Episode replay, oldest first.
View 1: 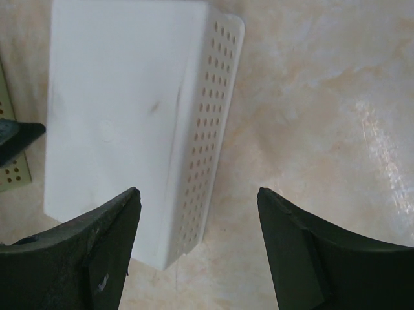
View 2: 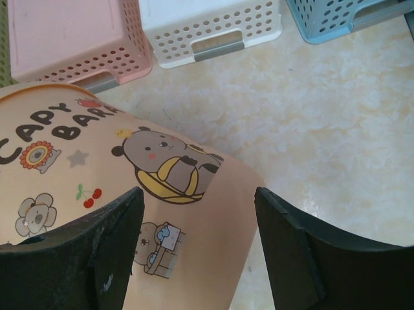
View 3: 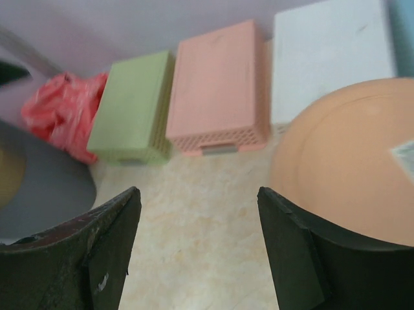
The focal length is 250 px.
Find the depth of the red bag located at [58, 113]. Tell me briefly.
Estimated at 75.4 cm.

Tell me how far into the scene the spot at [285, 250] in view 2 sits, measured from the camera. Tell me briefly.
It's roughly 9.6 cm from the lens.

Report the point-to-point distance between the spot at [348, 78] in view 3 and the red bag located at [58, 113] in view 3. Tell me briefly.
approx 76.0 cm

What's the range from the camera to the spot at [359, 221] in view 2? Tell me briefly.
It's about 32.3 cm away.

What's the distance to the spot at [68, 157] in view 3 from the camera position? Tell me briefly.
The spot at [68, 157] in view 3 sits about 65.7 cm away.

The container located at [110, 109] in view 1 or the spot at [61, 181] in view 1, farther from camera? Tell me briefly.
The spot at [61, 181] in view 1, by depth.

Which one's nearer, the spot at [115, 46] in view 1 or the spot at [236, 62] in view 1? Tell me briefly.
The spot at [115, 46] in view 1, I think.

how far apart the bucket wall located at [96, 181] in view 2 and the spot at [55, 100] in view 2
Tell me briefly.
Roughly 11.1 cm.

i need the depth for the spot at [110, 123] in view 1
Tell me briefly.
26.6 cm from the camera.

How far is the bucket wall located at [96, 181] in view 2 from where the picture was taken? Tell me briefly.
Depth: 16.4 cm.

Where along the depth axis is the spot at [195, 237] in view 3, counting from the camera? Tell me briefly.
Around 51.6 cm.

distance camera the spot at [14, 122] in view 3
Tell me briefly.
It's roughly 77.3 cm from the lens.

